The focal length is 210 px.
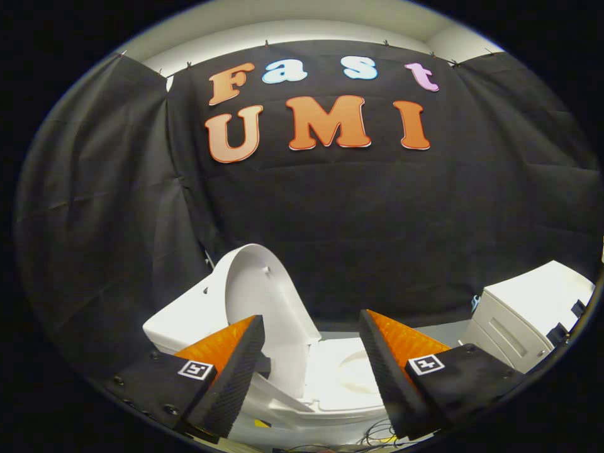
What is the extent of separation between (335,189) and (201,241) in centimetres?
79.8

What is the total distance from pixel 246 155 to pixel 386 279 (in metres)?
1.058

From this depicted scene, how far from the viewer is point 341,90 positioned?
2.829 feet

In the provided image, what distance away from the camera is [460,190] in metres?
0.863

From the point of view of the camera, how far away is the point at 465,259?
0.899 meters

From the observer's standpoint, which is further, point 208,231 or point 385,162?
point 208,231

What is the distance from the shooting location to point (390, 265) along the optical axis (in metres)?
0.994

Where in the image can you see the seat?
(346,374)

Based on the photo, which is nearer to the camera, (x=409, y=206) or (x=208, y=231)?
(x=409, y=206)

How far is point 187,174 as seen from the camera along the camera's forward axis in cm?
102.9

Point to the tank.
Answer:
(180, 318)

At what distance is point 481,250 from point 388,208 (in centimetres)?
70.0

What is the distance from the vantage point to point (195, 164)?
104.4 centimetres

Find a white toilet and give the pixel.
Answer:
(305, 372)

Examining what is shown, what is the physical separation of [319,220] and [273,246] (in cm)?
29.5

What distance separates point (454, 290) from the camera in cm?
93.5

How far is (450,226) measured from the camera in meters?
0.898

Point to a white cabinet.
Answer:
(522, 314)

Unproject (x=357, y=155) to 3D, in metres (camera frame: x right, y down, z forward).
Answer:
(0.260, -0.396, 0.911)

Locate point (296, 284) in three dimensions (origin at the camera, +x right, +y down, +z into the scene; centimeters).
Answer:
(-3.2, 37.1, 112.0)
